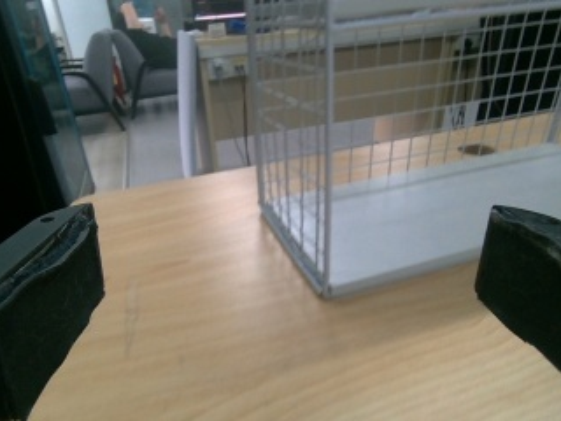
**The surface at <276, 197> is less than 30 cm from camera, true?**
no

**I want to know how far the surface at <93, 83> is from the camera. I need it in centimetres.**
about 297.5 cm

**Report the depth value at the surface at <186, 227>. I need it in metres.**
about 0.383 m

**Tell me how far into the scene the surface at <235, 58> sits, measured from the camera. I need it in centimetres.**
about 154.8 cm

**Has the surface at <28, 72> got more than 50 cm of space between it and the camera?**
yes

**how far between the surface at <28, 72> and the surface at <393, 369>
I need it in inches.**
about 55.5 in

